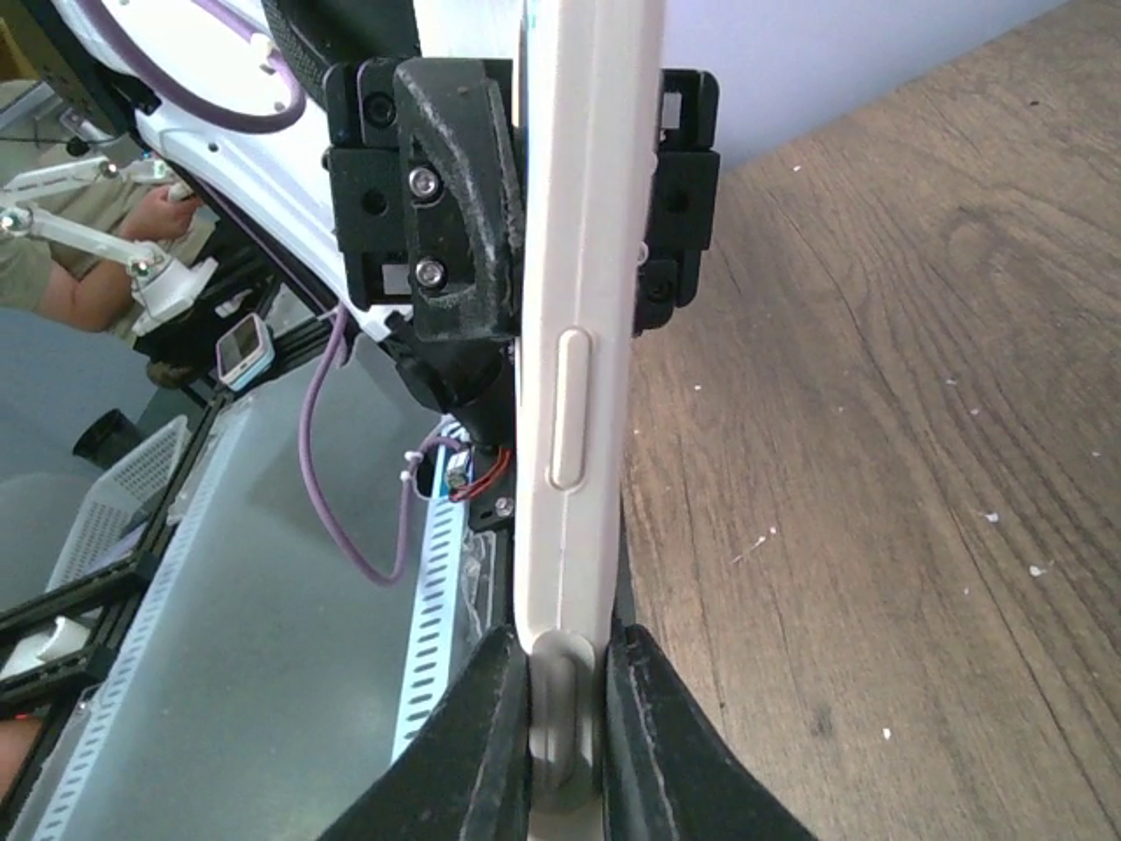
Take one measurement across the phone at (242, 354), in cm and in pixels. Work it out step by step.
Real size ~ 8.9 cm
Endpoints: (220, 374), (269, 332)
Size in pixels = sqrt((269 - 220)**2 + (374 - 332)**2) = 65 px
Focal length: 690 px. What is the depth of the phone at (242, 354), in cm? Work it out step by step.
Distance from the camera = focal length * real size / size in pixels = 690 * 8.9 / 65 = 94.5 cm
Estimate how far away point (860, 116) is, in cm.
61.9
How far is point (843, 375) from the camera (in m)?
0.441
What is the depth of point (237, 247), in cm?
136.3
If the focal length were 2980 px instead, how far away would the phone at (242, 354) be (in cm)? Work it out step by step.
Distance from the camera = focal length * real size / size in pixels = 2980 * 8.9 / 65 = 408.0 cm
